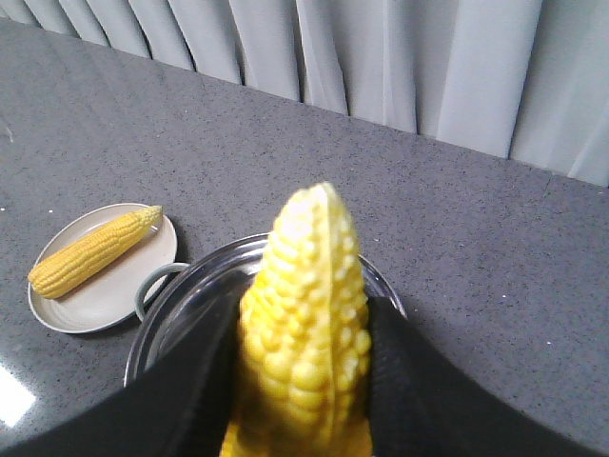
Ranking the point at (405, 365) and the point at (154, 323) by depth, the farther comes out as the point at (154, 323).
Ranking the point at (132, 105) and the point at (215, 186) by depth, the farther comes out as the point at (132, 105).
Ranking the point at (57, 216) and the point at (98, 128) by depth, the farther comes out as the point at (98, 128).
The actual distance between the point at (215, 186) and the point at (98, 128) is close to 29.5 centimeters.
The point at (132, 105) lies at a distance from the point at (171, 134) of about 13.4 centimeters.
The distance between the camera and the point at (171, 134) comes out to 79.0 centimeters.
